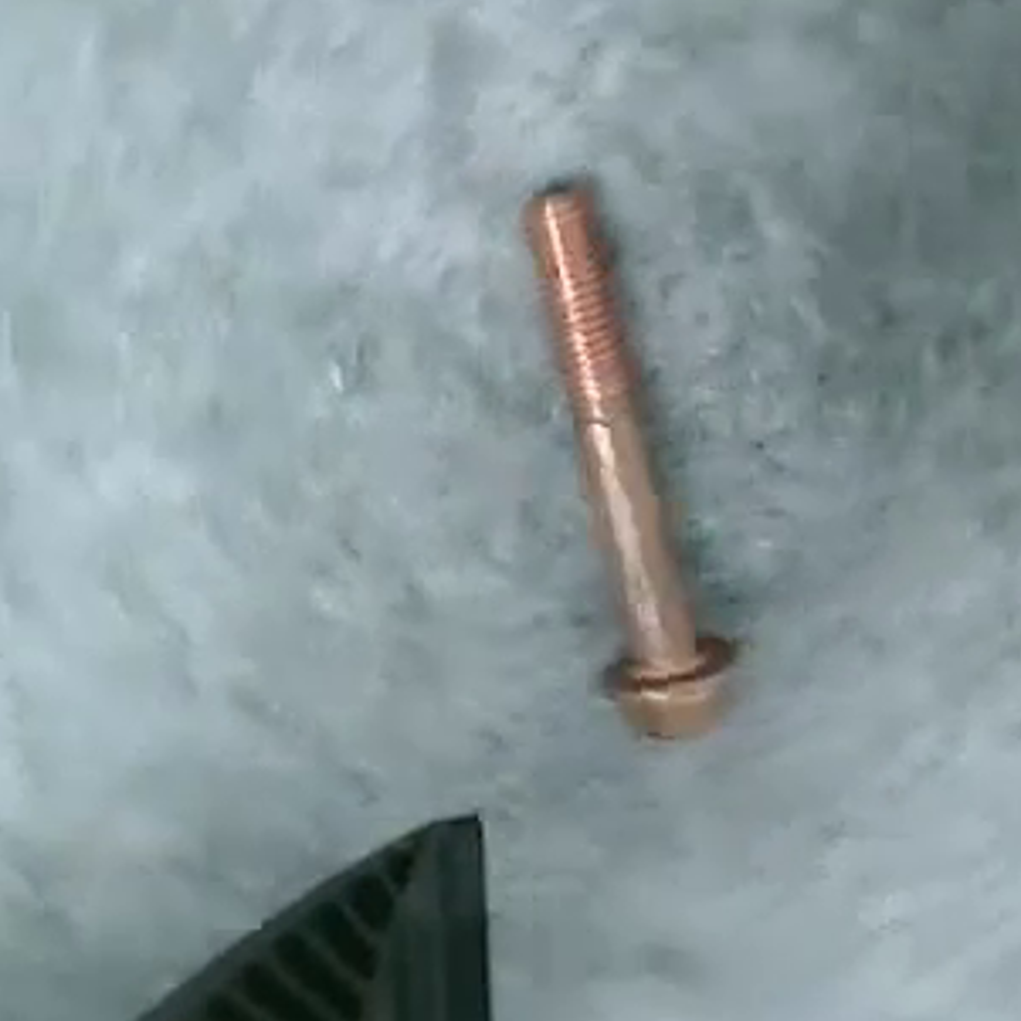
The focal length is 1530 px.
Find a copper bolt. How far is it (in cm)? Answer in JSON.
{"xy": [622, 452], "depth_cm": 21.2}
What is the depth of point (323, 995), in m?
0.109
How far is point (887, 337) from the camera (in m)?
0.213
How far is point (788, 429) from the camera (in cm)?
21.7
